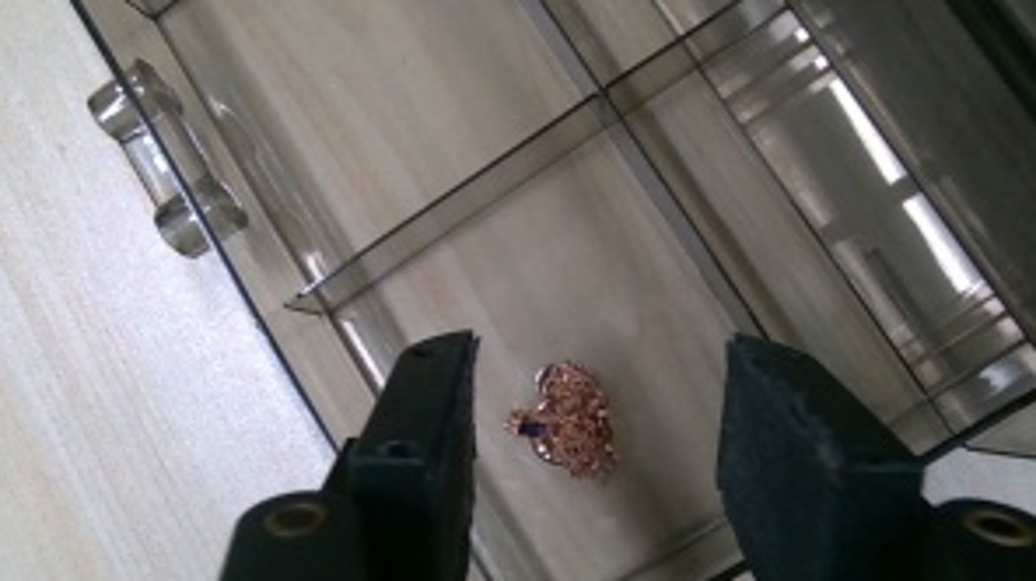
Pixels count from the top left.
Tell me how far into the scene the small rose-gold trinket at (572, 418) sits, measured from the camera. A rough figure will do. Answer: 140 mm
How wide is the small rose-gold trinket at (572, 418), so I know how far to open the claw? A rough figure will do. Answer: 20 mm
